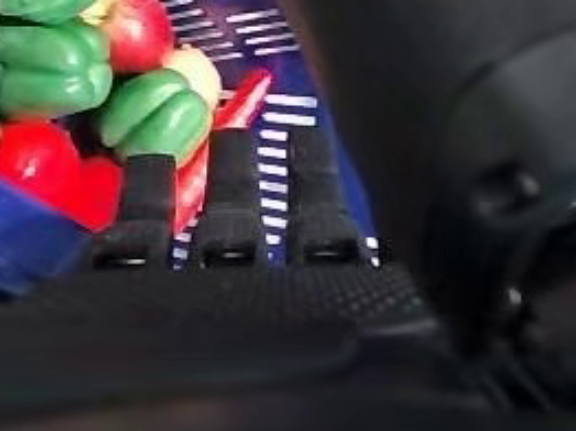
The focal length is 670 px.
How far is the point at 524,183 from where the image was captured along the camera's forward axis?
2.10 inches

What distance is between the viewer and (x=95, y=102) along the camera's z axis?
0.443 m

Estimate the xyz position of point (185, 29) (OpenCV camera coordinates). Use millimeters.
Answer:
(-83, -150, 522)

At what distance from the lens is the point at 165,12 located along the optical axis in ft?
1.605

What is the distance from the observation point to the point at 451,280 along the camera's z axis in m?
0.063

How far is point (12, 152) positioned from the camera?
0.426 m

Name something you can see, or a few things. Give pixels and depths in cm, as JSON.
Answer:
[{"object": "green pepper", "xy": [45, 64], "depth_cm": 41.3}]

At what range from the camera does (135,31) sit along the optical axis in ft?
1.522

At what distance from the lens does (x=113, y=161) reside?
48.2 cm

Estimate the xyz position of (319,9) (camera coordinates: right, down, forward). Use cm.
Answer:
(0.3, -2.1, 6.5)

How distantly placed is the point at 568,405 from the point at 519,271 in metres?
0.012

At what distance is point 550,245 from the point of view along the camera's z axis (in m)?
0.060
